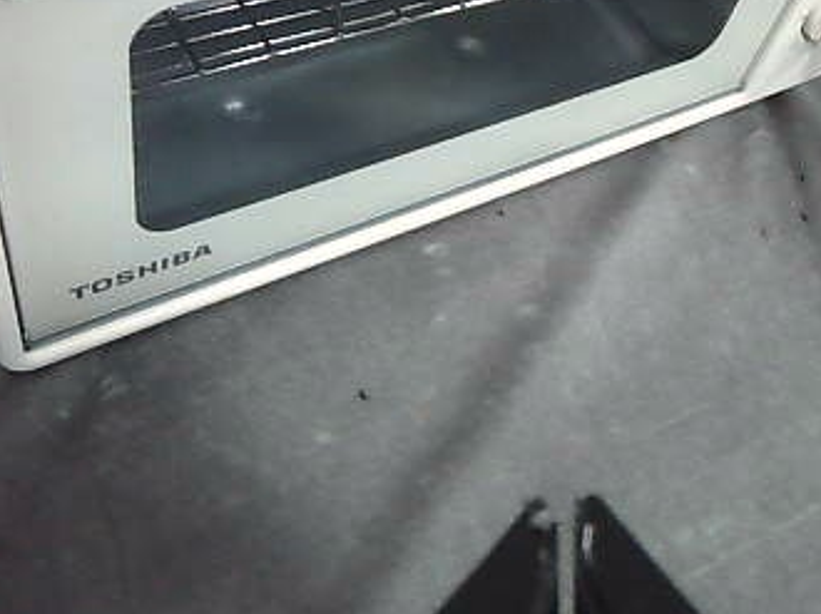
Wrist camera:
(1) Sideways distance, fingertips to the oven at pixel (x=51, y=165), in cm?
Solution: 12.5 cm to the left to line up with the oven at pixel (x=51, y=165).
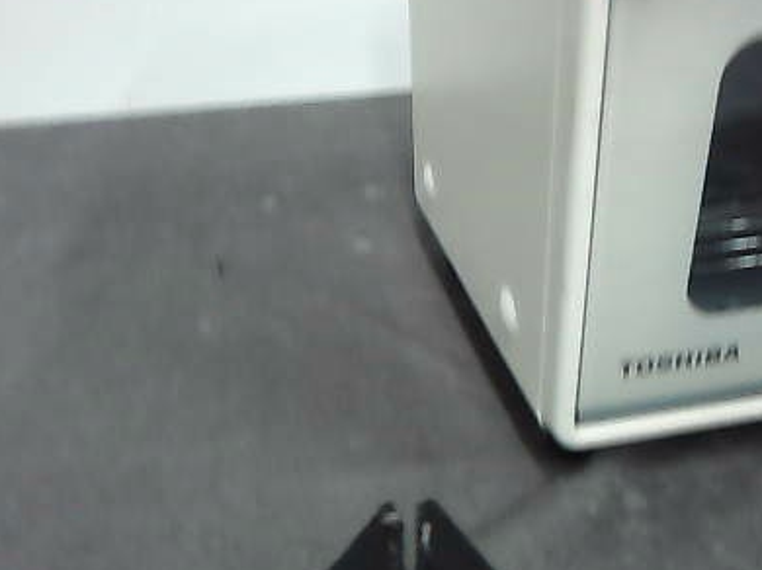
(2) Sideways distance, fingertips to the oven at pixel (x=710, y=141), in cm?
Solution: 8.2 cm to the right to line up with the oven at pixel (x=710, y=141).
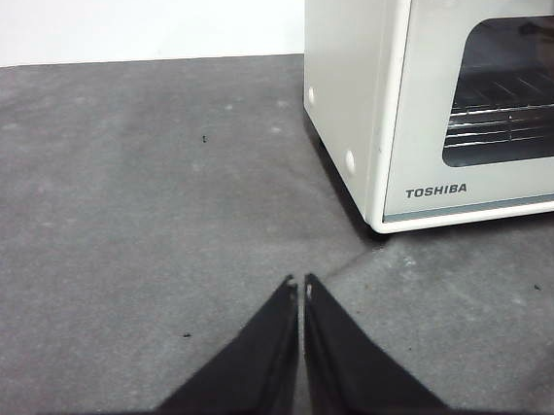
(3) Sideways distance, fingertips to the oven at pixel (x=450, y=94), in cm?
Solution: 8.2 cm to the right to line up with the oven at pixel (x=450, y=94).
